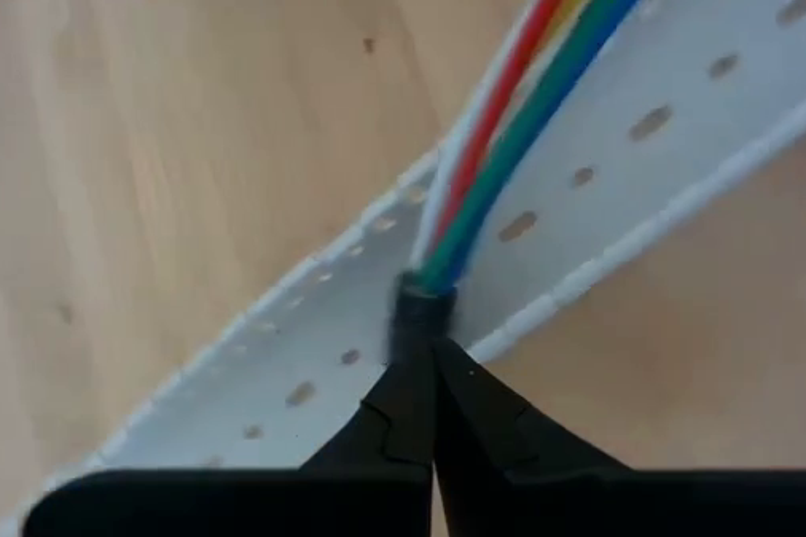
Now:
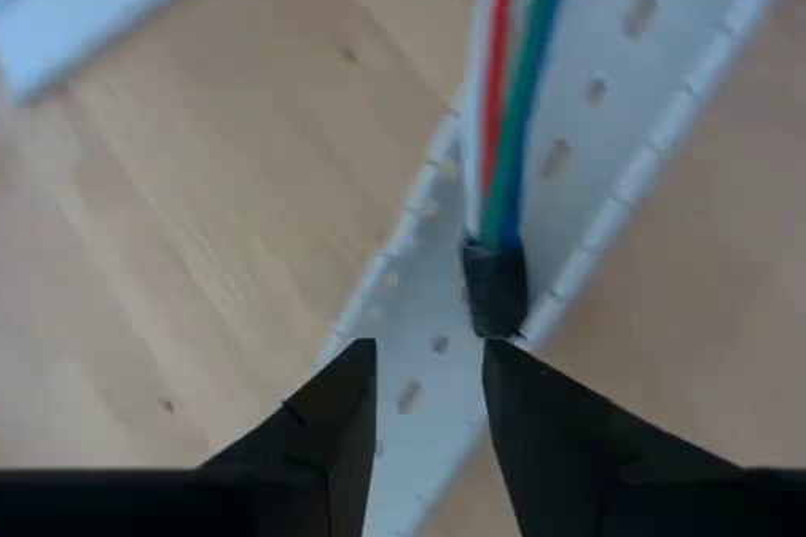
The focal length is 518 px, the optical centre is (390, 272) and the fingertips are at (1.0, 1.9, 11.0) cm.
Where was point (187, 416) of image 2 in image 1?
[82, 332]
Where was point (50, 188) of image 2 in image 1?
[27, 48]
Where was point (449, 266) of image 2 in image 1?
[381, 292]
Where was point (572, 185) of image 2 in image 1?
[527, 255]
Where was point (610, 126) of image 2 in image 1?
[586, 213]
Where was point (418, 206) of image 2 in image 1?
[367, 222]
